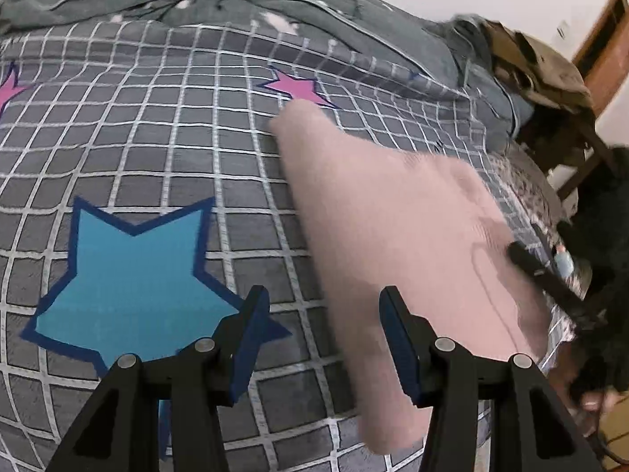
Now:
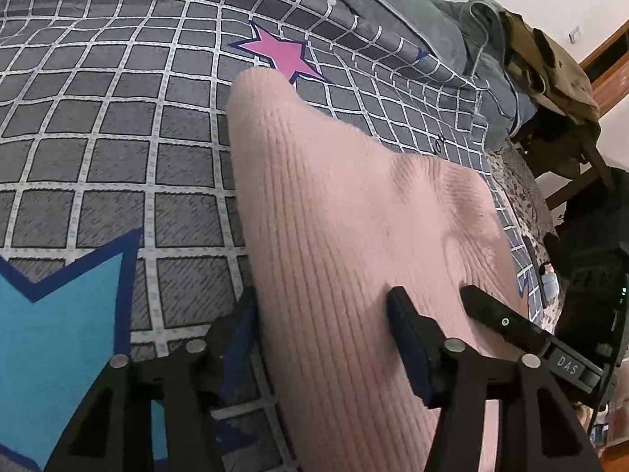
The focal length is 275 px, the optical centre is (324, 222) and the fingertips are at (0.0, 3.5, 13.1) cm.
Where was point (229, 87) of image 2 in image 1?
[265, 116]
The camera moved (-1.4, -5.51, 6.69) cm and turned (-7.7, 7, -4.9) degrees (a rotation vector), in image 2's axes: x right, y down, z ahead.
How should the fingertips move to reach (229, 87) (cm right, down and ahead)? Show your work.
Match in image 1: (265, 116)
Lens distortion: too large to triangulate
Estimated depth: about 19.9 cm
Right of the camera: about -7.8 cm
Down from the camera: about -11.3 cm
Offset = (right, down, depth) - fingertips = (-7.8, -11.3, 19.9) - (0.0, 3.5, 13.1) = (-7.8, -14.8, 6.8) cm
Between the fingers? no
